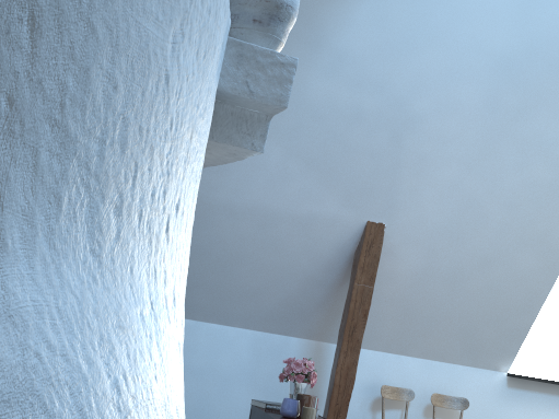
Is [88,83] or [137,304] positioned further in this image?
[137,304]

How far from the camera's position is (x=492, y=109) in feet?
21.5

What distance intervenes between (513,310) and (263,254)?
205 centimetres

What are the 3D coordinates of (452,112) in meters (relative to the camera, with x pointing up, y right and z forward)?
(0.66, 1.17, 6.55)

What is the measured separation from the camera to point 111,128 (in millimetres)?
1516

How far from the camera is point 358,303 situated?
278 inches

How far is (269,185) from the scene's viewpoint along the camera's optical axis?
6846 mm

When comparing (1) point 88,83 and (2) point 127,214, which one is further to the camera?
(2) point 127,214

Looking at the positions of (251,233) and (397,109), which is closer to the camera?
(397,109)

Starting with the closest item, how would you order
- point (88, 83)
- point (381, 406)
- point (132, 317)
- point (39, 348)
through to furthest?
point (39, 348) → point (88, 83) → point (132, 317) → point (381, 406)

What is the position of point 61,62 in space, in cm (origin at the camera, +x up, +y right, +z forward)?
(21, -31, 140)

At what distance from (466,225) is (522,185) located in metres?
0.50

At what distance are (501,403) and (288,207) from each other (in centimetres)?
258

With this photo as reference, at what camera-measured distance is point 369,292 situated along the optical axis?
23.2 feet

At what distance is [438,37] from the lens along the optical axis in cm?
625

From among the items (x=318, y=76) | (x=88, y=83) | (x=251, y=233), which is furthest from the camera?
(x=251, y=233)

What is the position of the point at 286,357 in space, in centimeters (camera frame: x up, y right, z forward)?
(-117, 5, 762)

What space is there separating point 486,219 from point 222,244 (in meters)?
1.94

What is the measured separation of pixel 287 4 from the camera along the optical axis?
2.40 metres

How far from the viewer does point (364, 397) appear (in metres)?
7.70

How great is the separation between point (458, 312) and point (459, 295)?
169 mm

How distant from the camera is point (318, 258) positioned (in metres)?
7.22

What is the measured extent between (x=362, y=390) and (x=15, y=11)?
6.69 metres
